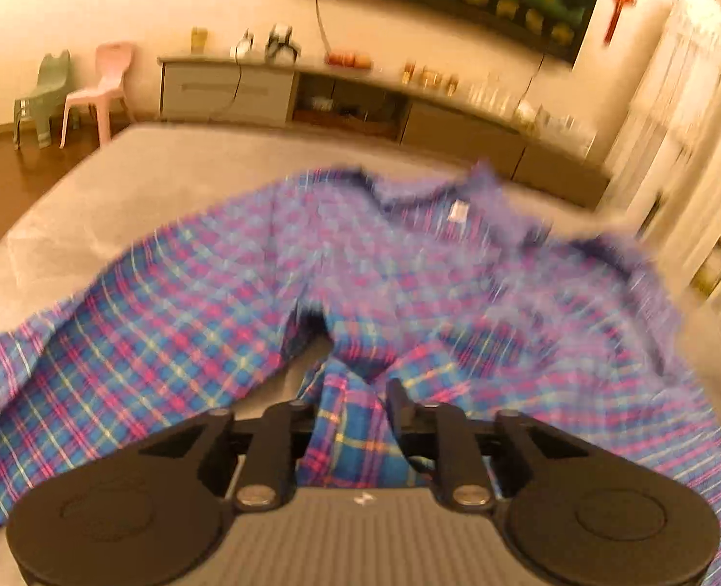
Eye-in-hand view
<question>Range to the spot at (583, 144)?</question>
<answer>approximately 1.62 meters</answer>
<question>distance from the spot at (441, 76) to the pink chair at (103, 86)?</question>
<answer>approximately 1.75 meters</answer>
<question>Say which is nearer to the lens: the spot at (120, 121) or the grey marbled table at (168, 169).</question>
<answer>the grey marbled table at (168, 169)</answer>
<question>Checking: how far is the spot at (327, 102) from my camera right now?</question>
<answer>approximately 1.47 meters</answer>
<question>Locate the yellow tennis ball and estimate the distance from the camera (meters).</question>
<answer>not in frame</answer>
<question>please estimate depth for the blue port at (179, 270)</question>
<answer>not in this picture</answer>
